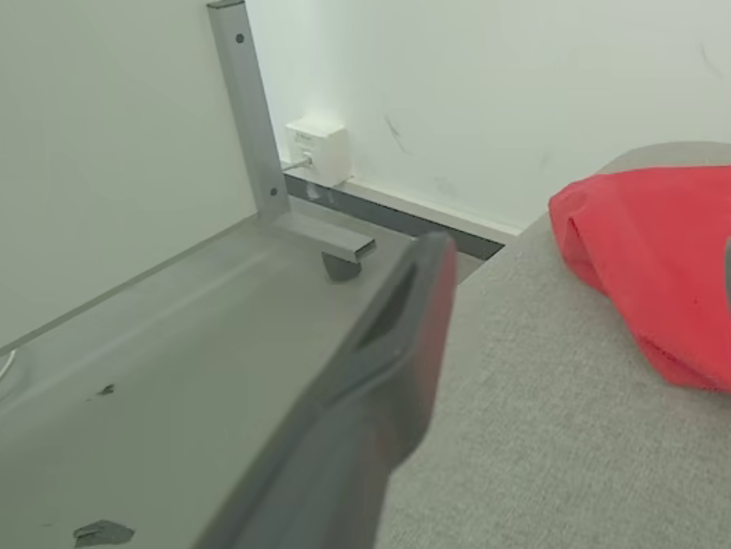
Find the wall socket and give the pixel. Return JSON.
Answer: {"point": [318, 150]}
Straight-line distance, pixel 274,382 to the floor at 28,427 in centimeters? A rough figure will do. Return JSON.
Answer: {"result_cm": 26}
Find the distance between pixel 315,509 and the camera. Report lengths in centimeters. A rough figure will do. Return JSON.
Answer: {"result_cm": 7}
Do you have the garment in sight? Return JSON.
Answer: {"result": true}
